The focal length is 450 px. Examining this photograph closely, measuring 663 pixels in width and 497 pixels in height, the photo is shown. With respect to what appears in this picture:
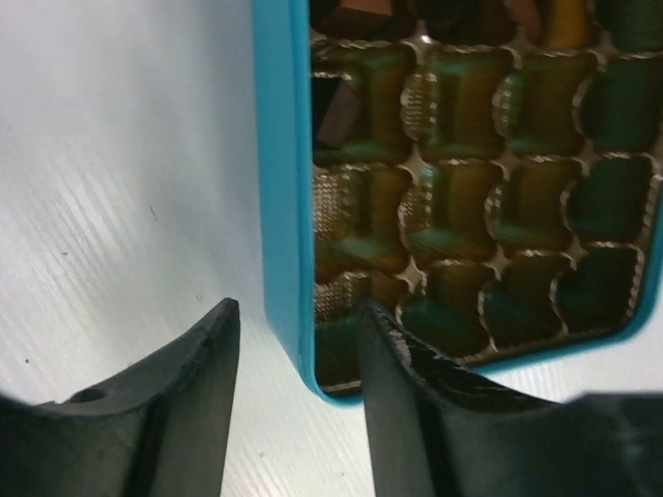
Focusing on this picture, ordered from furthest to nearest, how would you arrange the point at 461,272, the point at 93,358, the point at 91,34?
the point at 461,272
the point at 93,358
the point at 91,34

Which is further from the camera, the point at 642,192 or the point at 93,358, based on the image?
the point at 642,192

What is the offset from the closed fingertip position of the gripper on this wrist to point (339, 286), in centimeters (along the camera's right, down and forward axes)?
(1.5, -0.3, 4.7)

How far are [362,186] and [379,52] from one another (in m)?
0.053

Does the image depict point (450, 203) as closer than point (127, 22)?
No

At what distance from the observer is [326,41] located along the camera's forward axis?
0.527 feet

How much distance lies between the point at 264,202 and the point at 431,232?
0.077 metres

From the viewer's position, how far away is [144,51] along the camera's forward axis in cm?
16.8

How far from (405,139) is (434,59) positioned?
1.28 inches

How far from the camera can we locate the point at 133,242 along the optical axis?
0.603ft

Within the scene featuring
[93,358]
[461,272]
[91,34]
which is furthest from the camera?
[461,272]

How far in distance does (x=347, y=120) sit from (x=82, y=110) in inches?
4.04

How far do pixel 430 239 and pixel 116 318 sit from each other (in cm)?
14.4

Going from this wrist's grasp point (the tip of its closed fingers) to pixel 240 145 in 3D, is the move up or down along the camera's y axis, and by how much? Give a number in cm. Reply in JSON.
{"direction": "up", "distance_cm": 6.4}

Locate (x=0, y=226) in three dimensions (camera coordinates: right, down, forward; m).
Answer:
(-0.128, -0.009, 0.164)

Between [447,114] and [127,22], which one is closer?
[127,22]

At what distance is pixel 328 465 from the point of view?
253 mm

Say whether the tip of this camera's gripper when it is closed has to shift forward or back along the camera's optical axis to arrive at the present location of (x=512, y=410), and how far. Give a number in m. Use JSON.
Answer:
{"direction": "back", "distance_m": 0.085}

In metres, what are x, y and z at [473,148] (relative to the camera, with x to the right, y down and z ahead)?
(0.063, -0.044, 0.202)

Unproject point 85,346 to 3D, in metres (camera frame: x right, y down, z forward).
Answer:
(-0.107, 0.042, 0.187)

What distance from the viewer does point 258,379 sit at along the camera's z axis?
223 mm

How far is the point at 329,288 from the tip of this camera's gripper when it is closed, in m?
0.047

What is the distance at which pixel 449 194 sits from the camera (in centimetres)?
20.5

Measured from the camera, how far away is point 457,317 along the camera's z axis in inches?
8.46

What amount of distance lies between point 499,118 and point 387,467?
0.163 metres

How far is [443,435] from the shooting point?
0.054 meters

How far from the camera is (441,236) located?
0.210m
